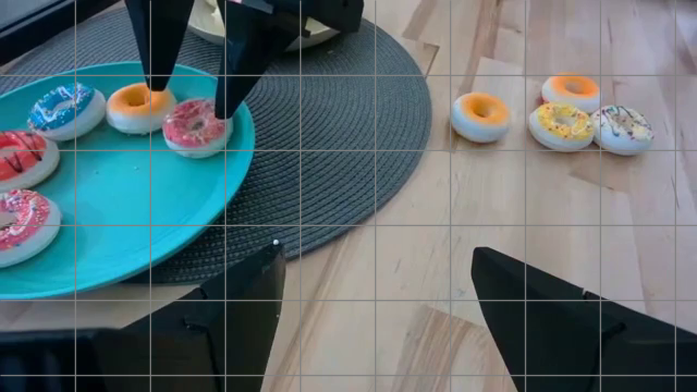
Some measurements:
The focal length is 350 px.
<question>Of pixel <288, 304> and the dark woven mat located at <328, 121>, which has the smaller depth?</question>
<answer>pixel <288, 304></answer>
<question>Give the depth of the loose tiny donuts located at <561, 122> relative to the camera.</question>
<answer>290 millimeters</answer>
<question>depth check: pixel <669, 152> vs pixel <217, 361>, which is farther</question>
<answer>pixel <669, 152></answer>
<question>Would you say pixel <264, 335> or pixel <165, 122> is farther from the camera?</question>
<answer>pixel <165, 122></answer>
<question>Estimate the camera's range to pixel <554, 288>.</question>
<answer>78 millimeters</answer>
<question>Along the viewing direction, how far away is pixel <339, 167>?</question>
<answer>259 millimeters</answer>
